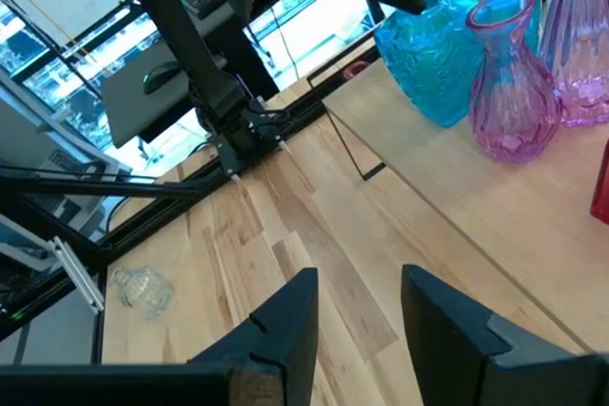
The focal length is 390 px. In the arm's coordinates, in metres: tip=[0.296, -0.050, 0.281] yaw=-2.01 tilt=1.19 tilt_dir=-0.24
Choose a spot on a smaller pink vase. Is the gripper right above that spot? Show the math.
Smaller pink vase: at (513, 101)
Going straight down, the gripper lands: below the picture
Error right in the picture: about 0.084 m
Error up in the picture: about 0.167 m
Picture right, in the arm's axes = (cos(yaw), sin(yaw)) = (cos(-2.01), sin(-2.01)) = (-0.425, -0.905)
Picture up, in the arm's axes = (-sin(yaw), cos(yaw)) = (0.905, -0.425)
Move = error right * picture right + error up * picture up = 0.084 * (-0.425, -0.905) + 0.167 * (0.905, -0.425) = (0.115, -0.147) m
New position = tip + move = (0.296, -0.050) + (0.115, -0.147) = (0.411, -0.197) m
Length of the move = sqrt(0.115^2 + (-0.147)^2) = 0.187 m
Lined up (within 0.02 m)? 0.187 >= 0.02, so no
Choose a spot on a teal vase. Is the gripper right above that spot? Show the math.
Teal vase: at (428, 46)
Going straight down, the gripper lands: below the picture
Error right in the picture: about 0.049 m
Error up in the picture: about 0.234 m
Picture right, in the arm's axes = (cos(yaw), sin(yaw)) = (cos(-2.01), sin(-2.01)) = (-0.425, -0.905)
Picture up, in the arm's axes = (-sin(yaw), cos(yaw)) = (0.905, -0.425)
Move = error right * picture right + error up * picture up = 0.049 * (-0.425, -0.905) + 0.234 * (0.905, -0.425) = (0.191, -0.144) m
New position = tip + move = (0.296, -0.050) + (0.191, -0.144) = (0.487, -0.194) m
Length of the move = sqrt(0.191^2 + (-0.144)^2) = 0.239 m
Lined up (within 0.02 m)? 0.239 >= 0.02, so no
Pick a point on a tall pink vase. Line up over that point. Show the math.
Tall pink vase: at (594, 37)
Going straight down, the gripper lands: below the picture
Error right in the picture: about 0.142 m
Error up in the picture: about 0.189 m
Picture right, in the arm's axes = (cos(yaw), sin(yaw)) = (cos(-2.01), sin(-2.01)) = (-0.425, -0.905)
Picture up, in the arm's axes = (-sin(yaw), cos(yaw)) = (0.905, -0.425)
Move = error right * picture right + error up * picture up = 0.142 * (-0.425, -0.905) + 0.189 * (0.905, -0.425) = (0.111, -0.209) m
New position = tip + move = (0.296, -0.050) + (0.111, -0.209) = (0.407, -0.259) m
Length of the move = sqrt(0.111^2 + (-0.209)^2) = 0.237 m
Lined up already (within 0.02 m)? 0.237 >= 0.02, so no
